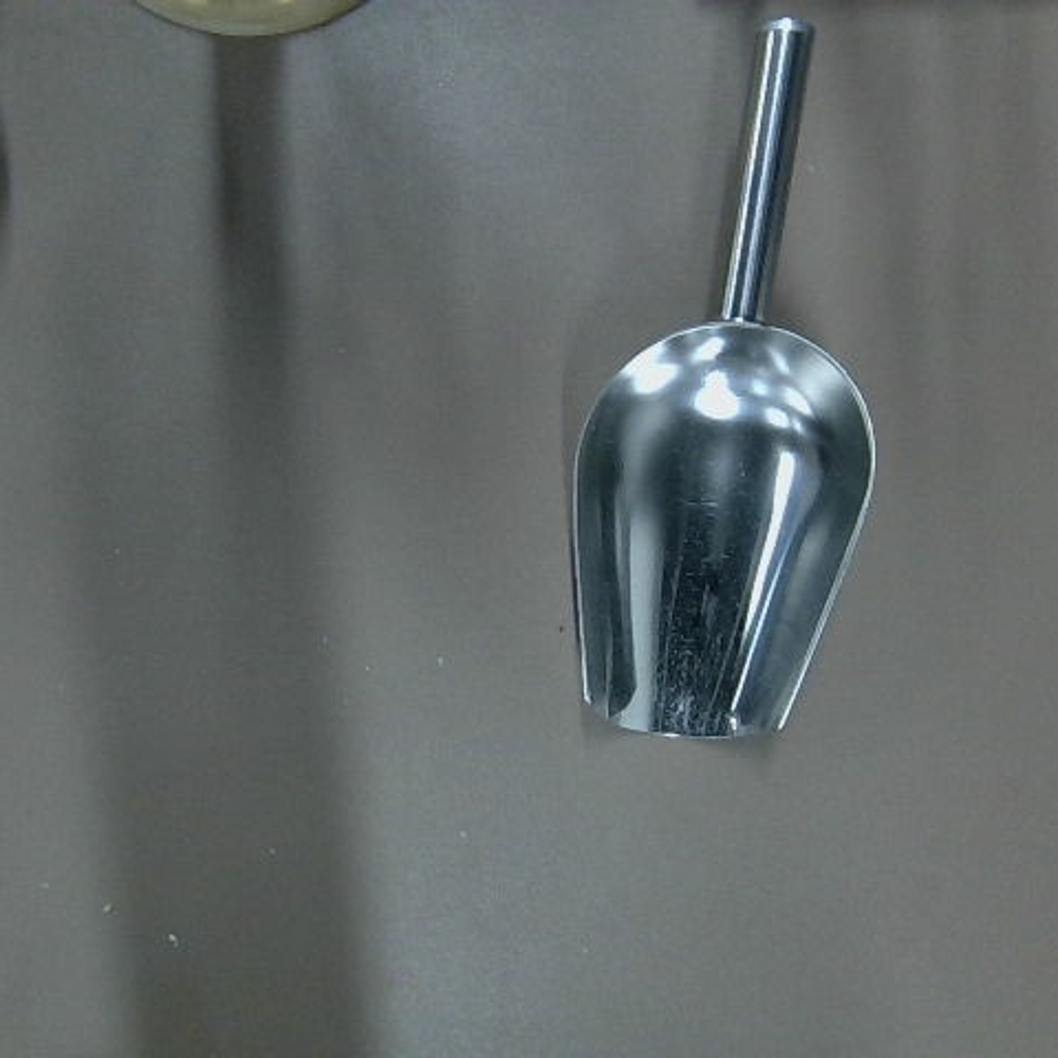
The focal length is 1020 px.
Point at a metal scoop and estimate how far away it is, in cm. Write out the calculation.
Location: (724, 530)
Edges: (644, 350), (874, 434)
Span in the image = sqrt((874 - 644)^2 + (434 - 350)^2) = 245 px
True span: about 7.8 cm
Distance = focal length * true span / span in the image = 1020 * 7.8 / 245 = 32.5 cm
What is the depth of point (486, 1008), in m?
0.371
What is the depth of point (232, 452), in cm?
37.2
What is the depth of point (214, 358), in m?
0.372
